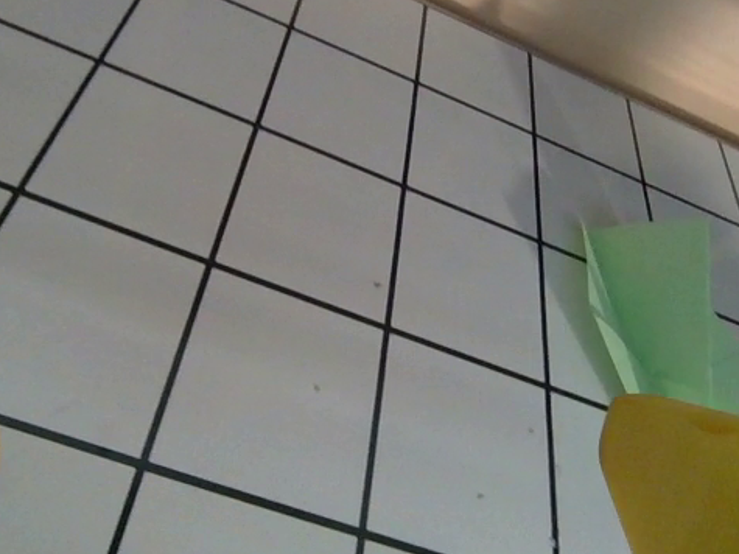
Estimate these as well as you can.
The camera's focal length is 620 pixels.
Forward distance along the gripper's axis, fingertips to the green paper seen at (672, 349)?
A: 78 mm
B: 207 mm
C: 48 mm
D: 127 mm
B: 207 mm
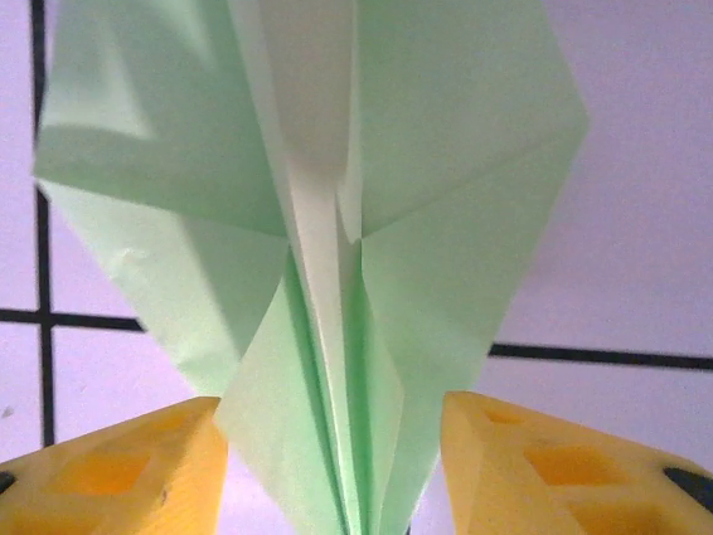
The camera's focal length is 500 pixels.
Forward distance along the gripper's axis, fingertips to the paper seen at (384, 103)?
A: 7 mm
B: 27 mm
C: 14 mm
D: 54 mm
D: 54 mm
